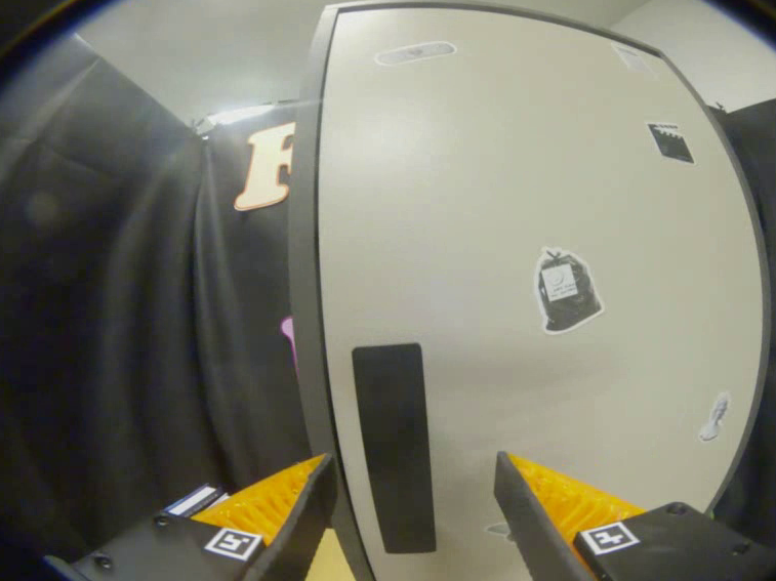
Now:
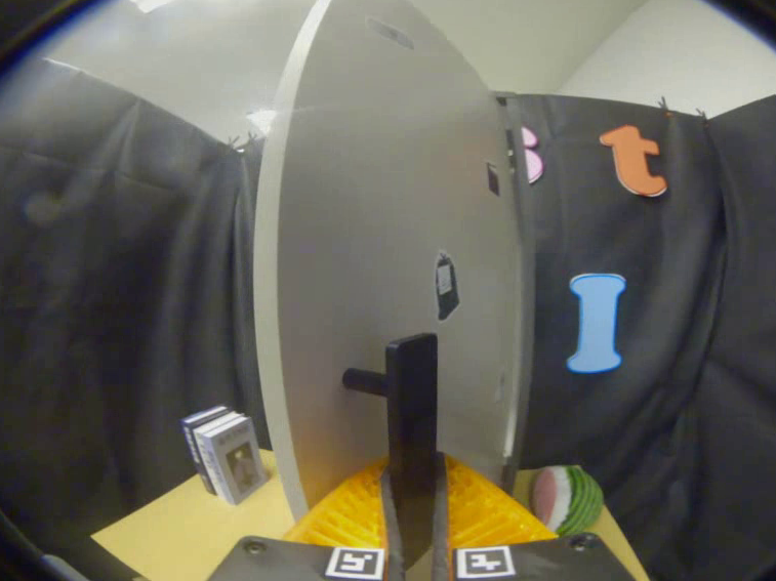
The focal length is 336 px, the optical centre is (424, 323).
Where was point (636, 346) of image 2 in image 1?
hidden
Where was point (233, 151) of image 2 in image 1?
[196, 135]
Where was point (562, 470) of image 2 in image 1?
hidden
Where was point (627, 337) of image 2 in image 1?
hidden
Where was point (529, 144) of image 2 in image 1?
hidden
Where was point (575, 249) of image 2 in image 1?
hidden
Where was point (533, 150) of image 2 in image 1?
hidden
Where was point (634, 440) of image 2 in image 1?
hidden
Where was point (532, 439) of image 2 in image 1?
hidden
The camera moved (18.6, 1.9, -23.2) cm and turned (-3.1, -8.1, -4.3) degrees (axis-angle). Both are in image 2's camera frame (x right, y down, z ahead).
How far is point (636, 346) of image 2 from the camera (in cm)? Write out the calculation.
Same point in image 1: hidden, so can't triangulate
Depth by eye: about 86.4 cm
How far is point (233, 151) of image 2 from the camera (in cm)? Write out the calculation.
Same point in image 1: (196, 135)
Lens distortion: too large to triangulate
Depth by eye: about 92.5 cm
